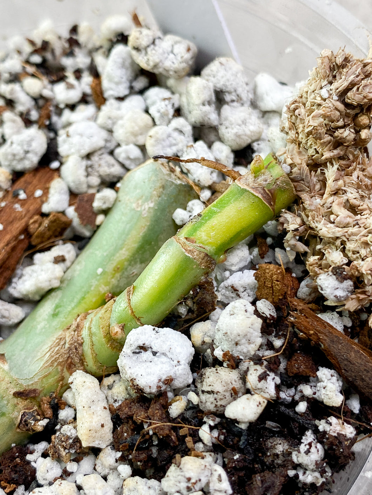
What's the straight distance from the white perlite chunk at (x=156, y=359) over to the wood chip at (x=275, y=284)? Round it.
1 inch.
